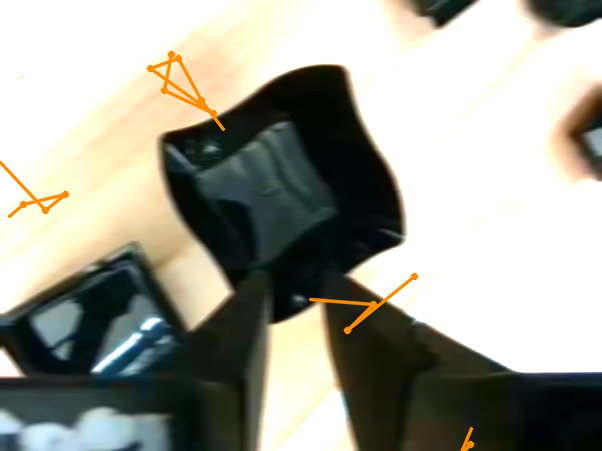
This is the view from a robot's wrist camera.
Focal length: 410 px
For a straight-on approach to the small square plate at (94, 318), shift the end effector 8.1 centimeters to the left and 4.0 centimeters down.
